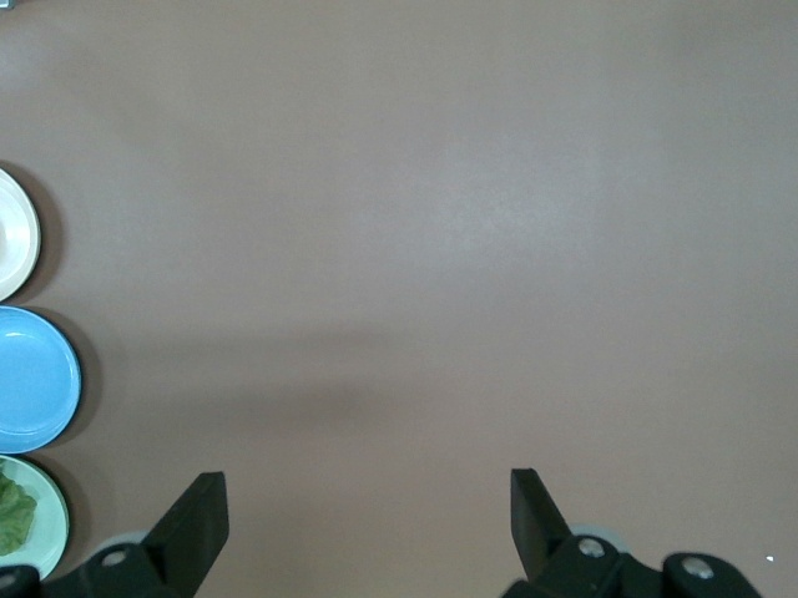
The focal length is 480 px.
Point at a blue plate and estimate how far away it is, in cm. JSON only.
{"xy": [40, 370], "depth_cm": 64.7}
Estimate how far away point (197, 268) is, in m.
0.64
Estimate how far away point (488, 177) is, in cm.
61.6
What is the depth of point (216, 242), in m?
0.63
